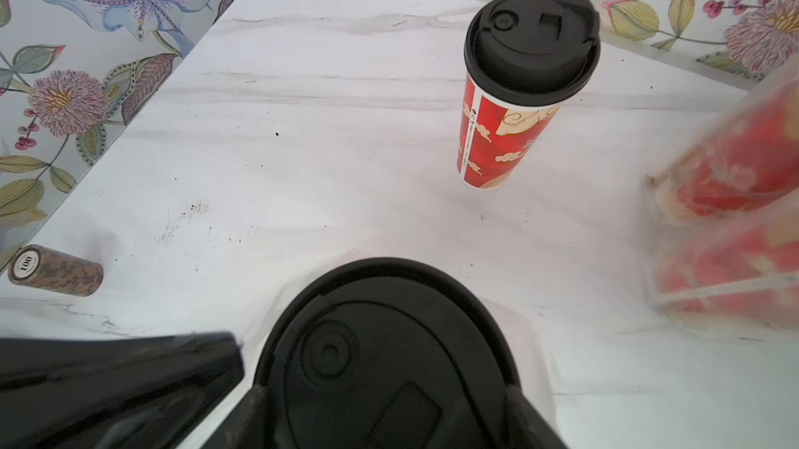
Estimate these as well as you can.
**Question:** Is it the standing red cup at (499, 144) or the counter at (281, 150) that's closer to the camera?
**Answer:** Closer: the standing red cup

